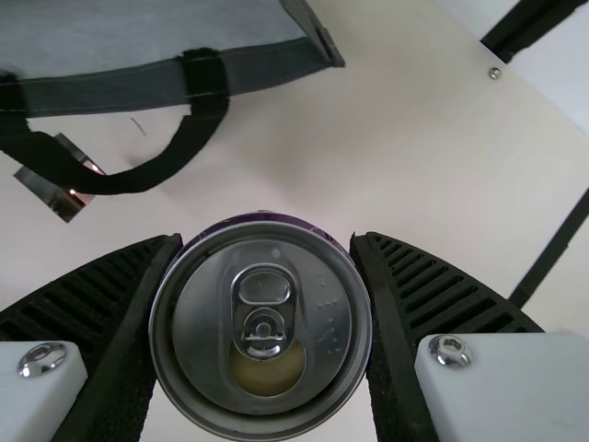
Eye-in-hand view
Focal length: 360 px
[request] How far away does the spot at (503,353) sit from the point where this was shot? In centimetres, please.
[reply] About 6.3 centimetres.
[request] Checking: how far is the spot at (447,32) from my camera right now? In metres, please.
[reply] About 0.395 metres.
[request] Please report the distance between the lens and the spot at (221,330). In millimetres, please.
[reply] About 90 millimetres.
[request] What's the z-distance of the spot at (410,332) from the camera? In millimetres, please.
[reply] About 76 millimetres.
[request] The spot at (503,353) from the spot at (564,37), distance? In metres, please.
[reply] About 0.398 metres.
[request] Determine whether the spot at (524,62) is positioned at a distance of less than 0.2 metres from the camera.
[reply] No.
